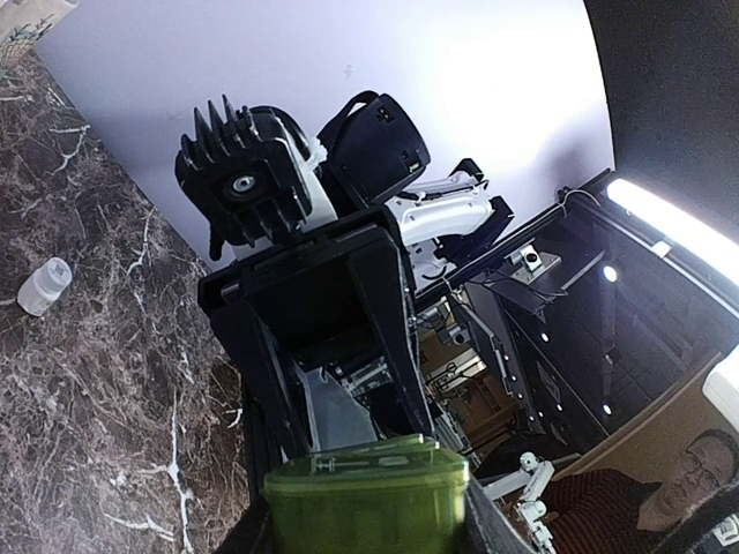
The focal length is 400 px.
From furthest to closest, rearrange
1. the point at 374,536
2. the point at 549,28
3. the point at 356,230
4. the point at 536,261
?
1. the point at 536,261
2. the point at 549,28
3. the point at 356,230
4. the point at 374,536

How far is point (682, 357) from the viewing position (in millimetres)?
2813

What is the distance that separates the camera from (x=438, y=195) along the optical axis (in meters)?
0.392

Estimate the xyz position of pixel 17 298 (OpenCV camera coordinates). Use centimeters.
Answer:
(-27.8, 1.6, 23.9)

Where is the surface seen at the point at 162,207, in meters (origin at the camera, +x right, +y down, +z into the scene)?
(-0.351, -0.127, 0.640)

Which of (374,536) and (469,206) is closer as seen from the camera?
(374,536)

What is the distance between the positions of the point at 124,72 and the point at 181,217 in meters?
0.280

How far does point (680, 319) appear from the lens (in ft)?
9.128

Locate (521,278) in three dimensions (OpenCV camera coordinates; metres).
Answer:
(0.393, 0.000, 0.909)

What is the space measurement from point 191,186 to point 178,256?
1.681ft

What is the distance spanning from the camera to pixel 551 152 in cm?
79.6

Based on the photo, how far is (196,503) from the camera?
30.9 cm

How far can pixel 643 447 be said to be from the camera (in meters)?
1.871

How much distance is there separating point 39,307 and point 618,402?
529.3 centimetres

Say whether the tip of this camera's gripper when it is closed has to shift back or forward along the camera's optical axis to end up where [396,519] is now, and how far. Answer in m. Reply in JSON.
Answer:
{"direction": "back", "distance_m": 0.028}

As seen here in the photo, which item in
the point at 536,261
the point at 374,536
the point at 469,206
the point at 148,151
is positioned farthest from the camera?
the point at 536,261

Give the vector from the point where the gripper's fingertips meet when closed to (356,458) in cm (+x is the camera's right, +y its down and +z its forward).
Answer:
(-0.3, -1.2, -0.7)

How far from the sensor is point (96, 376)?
289 millimetres

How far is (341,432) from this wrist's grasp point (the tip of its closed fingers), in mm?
735

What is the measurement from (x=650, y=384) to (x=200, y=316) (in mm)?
4560

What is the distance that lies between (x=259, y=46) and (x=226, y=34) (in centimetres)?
5.8

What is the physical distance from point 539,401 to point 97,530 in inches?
247.57

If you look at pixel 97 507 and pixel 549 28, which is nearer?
pixel 97 507

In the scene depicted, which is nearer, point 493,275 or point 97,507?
point 97,507

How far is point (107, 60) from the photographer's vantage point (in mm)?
479

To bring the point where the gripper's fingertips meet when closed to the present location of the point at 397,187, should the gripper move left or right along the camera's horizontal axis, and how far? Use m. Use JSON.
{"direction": "right", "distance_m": 0.022}

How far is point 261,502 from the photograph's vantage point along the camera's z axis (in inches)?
3.00
